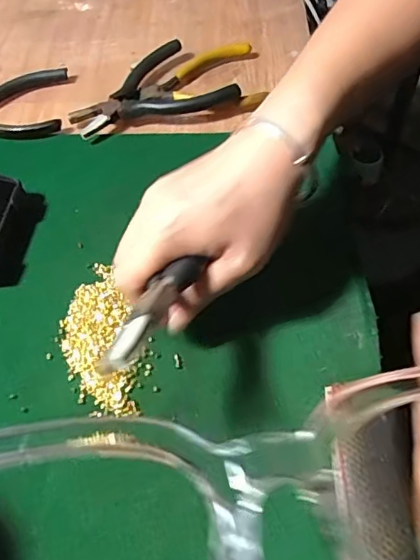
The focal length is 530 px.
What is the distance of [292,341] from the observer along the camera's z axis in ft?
0.993

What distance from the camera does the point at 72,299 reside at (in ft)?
1.041

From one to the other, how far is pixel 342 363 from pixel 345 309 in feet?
0.104

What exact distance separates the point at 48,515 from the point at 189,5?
0.471 metres

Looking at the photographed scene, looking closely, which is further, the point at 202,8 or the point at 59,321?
the point at 202,8

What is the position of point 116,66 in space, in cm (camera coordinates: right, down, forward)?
(-8.6, -19.6, 45.1)

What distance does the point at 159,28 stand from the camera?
1.598ft

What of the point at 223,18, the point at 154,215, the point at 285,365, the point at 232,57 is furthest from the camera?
the point at 223,18

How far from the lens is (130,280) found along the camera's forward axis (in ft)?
0.830

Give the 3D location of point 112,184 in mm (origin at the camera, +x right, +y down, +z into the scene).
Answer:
(-72, -71, 373)

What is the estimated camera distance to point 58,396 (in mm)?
291

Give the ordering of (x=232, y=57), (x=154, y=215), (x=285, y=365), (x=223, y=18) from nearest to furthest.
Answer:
(x=154, y=215)
(x=285, y=365)
(x=232, y=57)
(x=223, y=18)

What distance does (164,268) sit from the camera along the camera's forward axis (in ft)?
0.827

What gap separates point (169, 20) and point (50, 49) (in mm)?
123

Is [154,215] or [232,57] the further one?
[232,57]

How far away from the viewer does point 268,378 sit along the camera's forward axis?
11.54 inches

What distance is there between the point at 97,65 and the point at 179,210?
28.0 cm

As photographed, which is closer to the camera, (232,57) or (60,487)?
(60,487)

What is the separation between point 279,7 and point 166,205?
0.358 m

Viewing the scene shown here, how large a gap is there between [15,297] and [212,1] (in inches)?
14.91

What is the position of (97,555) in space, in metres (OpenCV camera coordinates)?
(-0.051, 0.119, 0.255)

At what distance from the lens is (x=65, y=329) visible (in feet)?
1.007

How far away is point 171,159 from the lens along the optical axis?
0.384 metres
